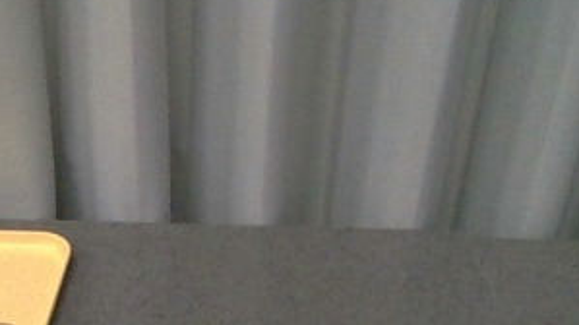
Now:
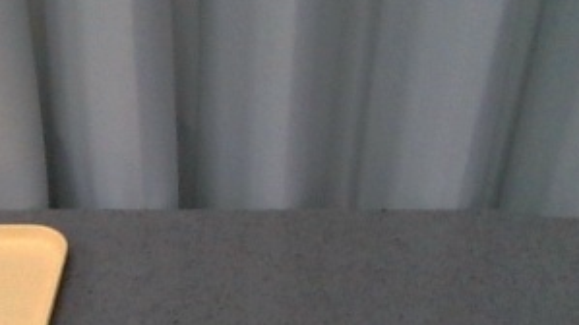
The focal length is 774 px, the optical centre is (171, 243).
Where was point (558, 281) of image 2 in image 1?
[494, 291]
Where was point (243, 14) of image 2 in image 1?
[227, 55]
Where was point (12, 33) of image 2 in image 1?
[29, 66]
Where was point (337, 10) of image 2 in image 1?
[309, 54]
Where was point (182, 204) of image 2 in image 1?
[174, 218]
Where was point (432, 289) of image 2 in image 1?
[384, 294]
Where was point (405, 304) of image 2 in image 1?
[359, 306]
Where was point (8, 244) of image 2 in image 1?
[20, 248]
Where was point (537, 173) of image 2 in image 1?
[486, 199]
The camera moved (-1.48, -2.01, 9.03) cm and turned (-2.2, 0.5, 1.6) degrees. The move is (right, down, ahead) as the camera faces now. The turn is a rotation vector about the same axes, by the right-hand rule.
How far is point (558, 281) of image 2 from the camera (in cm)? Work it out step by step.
Match in image 1: (494, 291)
Lens distortion: small
Without the rotation = (494, 291) rotated by (2.2, -0.5, -1.6) degrees = (486, 252)
Parallax in x = 486 - 558 = -72 px
Pixels from centre = 486 - 171 = 315 px
Depth = (focal length * move right - pixels from centre * move ahead) / parallax = (774 * (-1.48) - 315 * 9.03) / (-72) = (-1145.52 - 2844.45) / (-72) = -3989.97 / (-72) = 55.4 cm
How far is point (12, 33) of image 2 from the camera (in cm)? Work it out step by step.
Match in image 1: (29, 66)
Lens distortion: small
Without the rotation = (29, 66) rotated by (2.2, -0.5, -1.6) degrees = (15, 38)
Parallax in y = 38 - 33 = 5 px, too small to triangulate
Estimated depth ≈ 57.5 cm
